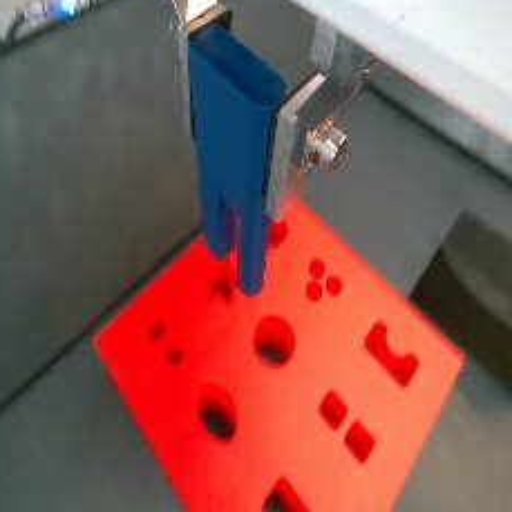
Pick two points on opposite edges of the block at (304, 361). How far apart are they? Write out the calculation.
Actual span ≈ 23.2 cm
Opposite edges: (176, 489), (384, 282)
Span in pixels = sqrt((384 - 176)^2 + (489 - 282)^2) = 293 px
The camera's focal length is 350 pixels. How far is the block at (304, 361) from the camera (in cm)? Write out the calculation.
Distance from the camera = focal length * actual span / span in pixels = 350 * 23.2 / 293 = 27.7 cm
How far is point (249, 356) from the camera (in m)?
0.301
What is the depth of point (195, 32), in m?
0.128
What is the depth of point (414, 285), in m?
0.395
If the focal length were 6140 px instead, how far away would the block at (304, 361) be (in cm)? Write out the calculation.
Distance from the camera = focal length * actual span / span in pixels = 6140 * 23.2 / 293 = 486.2 cm
